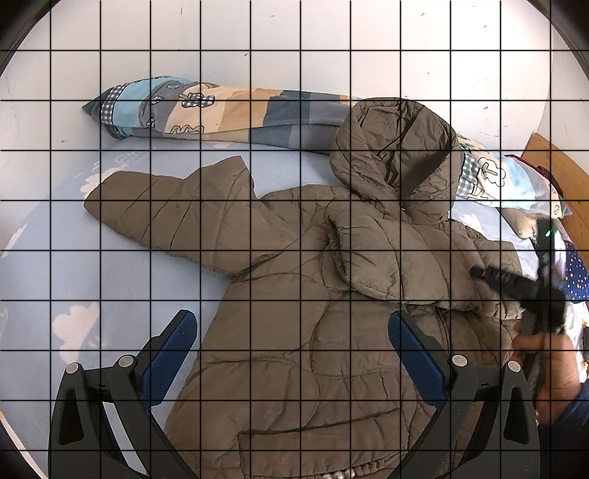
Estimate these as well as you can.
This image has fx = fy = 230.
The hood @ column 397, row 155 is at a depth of 42.0 cm.
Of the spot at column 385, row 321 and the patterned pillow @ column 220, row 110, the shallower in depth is the spot at column 385, row 321.
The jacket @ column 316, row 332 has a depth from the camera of 19.2 cm.
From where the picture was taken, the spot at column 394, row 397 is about 15.0 cm away.
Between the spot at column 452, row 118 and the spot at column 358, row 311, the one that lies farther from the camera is the spot at column 452, row 118.
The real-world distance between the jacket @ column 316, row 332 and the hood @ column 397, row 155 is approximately 40.7 cm.
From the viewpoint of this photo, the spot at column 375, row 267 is 21.6 cm away.
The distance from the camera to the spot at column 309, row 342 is 18.5 cm.
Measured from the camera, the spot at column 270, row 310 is 20.2 cm away.
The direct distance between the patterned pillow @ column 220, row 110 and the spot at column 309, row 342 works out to 62.1 cm.
